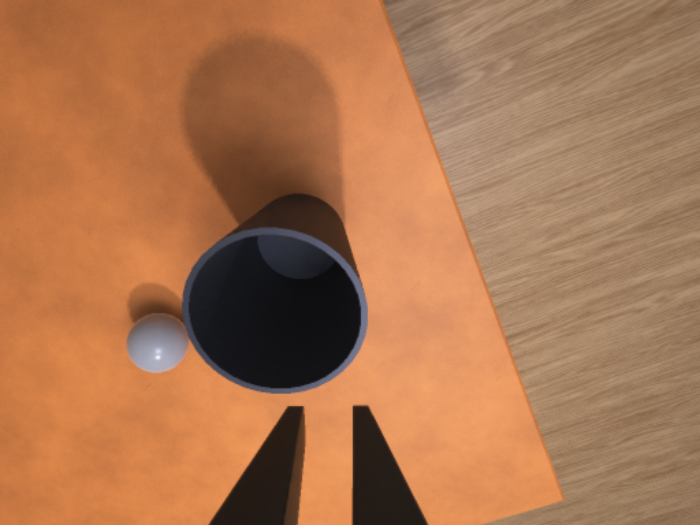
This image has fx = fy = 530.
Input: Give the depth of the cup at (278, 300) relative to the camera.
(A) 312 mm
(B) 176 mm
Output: A
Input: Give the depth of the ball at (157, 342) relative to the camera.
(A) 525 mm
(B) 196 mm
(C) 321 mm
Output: C
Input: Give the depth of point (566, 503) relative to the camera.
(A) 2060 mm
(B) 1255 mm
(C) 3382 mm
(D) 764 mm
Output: B
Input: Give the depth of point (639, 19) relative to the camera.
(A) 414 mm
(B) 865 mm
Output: B
